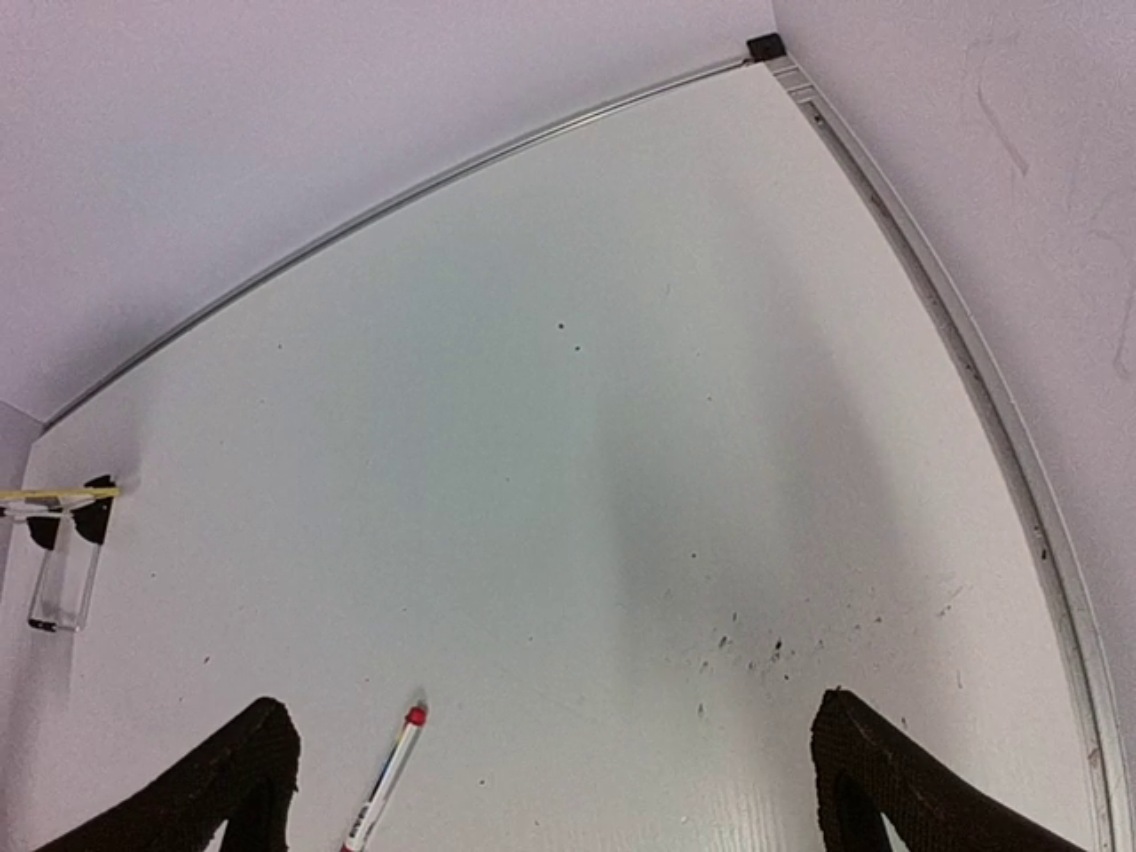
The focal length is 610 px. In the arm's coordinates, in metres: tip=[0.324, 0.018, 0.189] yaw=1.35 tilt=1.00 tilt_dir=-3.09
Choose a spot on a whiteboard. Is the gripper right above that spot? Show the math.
Whiteboard: at (600, 453)
Where the gripper would land: (721, 717)
Error right in the picture ≈ -0.055 m
Error up in the picture ≈ 0.143 m
Picture right, in the arm's axes = (cos(yaw), sin(yaw)) = (cos(1.35), sin(1.35)) = (0.219, 0.976)
Picture up, in the arm's axes = (-sin(yaw), cos(yaw)) = (-0.976, 0.219)
Move = error right × picture right + error up × picture up = -0.055 × (0.219, 0.976) + 0.143 × (-0.976, 0.219) = (-0.152, -0.022) m
Goal = tip + move = (0.324, 0.018) + (-0.152, -0.022) = (0.172, -0.004) m
Length of the move = √((-0.152)² + (-0.022)²) = 0.154 m
Lined up (within 0.02 m)? 0.154 ≥ 0.02, so no
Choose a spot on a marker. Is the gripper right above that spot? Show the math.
Marker: at (364, 824)
Where the gripper would land: (721, 717)
Error right in the picture ≈ -0.203 m
Error up in the picture ≈ -0.067 m
Picture right, in the arm's axes = (cos(yaw), sin(yaw)) = (cos(1.35), sin(1.35)) = (0.219, 0.976)
Picture up, in the arm's axes = (-sin(yaw), cos(yaw)) = (-0.976, 0.219)
Move = error right × picture right + error up × picture up = -0.203 × (0.219, 0.976) + (-0.067) × (-0.976, 0.219) = (0.021, -0.213) m
Goal = tip + move = (0.324, 0.018) + (0.021, -0.213) = (0.345, -0.195) m
Length of the move = √(0.021² + (-0.213)²) = 0.214 m
Lined up (within 0.02 m)? 0.214 ≥ 0.02, so no
